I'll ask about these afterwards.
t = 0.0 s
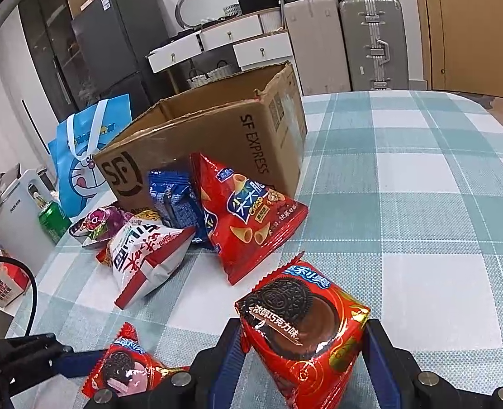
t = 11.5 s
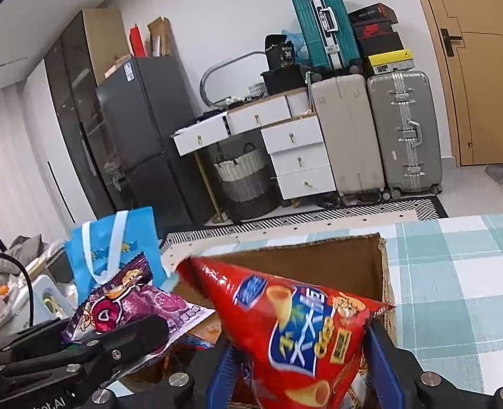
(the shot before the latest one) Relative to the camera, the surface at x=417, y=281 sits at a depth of 15 cm.
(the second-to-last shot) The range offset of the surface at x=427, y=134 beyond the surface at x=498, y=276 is 17 cm.
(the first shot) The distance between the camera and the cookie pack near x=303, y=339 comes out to 9 cm.
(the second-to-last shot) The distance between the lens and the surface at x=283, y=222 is 22 cm.
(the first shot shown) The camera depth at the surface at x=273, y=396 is 12 cm.
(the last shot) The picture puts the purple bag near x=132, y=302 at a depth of 15 cm.
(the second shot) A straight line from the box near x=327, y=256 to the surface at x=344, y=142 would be 142 cm long.
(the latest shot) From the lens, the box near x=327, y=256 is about 23 cm away.
